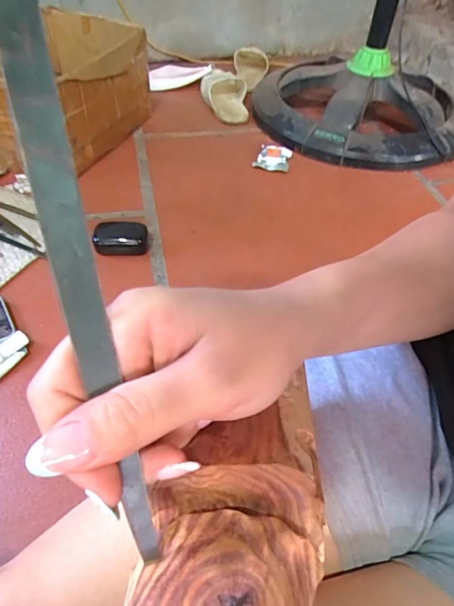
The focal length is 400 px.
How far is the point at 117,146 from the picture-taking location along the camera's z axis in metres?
0.826

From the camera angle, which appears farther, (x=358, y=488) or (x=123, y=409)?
(x=358, y=488)

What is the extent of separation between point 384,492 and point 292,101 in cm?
92.8

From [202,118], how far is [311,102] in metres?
0.263

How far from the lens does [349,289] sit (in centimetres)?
19.6

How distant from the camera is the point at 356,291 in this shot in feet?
0.656

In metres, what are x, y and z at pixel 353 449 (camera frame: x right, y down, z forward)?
(0.083, 0.096, 0.250)

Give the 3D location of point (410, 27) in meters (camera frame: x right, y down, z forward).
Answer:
(0.527, -0.775, 1.225)

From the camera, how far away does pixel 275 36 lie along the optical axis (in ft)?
3.906

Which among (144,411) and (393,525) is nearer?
(144,411)

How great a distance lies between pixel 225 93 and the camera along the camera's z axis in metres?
0.997

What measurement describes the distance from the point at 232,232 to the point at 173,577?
569mm

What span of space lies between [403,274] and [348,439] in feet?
0.361

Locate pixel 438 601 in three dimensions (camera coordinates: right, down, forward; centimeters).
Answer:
(11.5, 16.2, 19.6)

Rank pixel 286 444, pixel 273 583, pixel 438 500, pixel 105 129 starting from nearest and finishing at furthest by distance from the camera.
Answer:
1. pixel 273 583
2. pixel 286 444
3. pixel 438 500
4. pixel 105 129

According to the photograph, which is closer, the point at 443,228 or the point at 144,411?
the point at 144,411

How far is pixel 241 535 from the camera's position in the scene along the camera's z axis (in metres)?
0.139

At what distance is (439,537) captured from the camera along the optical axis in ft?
0.789

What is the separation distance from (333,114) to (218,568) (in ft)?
2.860

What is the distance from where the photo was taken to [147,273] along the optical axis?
0.595m

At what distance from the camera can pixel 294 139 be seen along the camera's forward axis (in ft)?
2.768

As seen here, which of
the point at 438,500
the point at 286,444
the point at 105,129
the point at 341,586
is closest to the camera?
the point at 286,444

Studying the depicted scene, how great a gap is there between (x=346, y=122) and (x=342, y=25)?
61.0 centimetres
